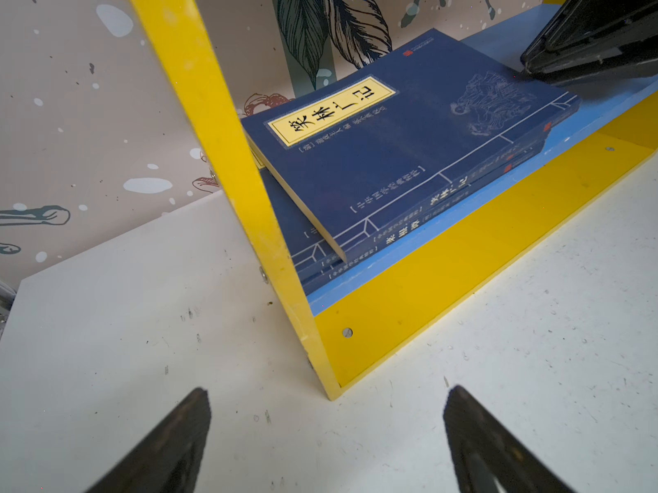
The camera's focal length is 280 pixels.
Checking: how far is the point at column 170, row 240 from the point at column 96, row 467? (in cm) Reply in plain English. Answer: A straight line from the point at column 170, row 240 to the point at column 96, row 467 would be 26.2 centimetres long.
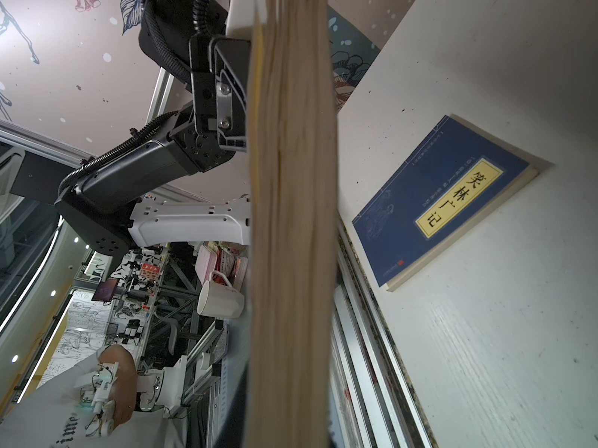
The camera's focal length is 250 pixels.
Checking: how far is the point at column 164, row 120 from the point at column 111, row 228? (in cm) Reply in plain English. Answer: A straight line from the point at column 164, row 120 to the point at column 111, row 228 would be 16.6 centimetres long.
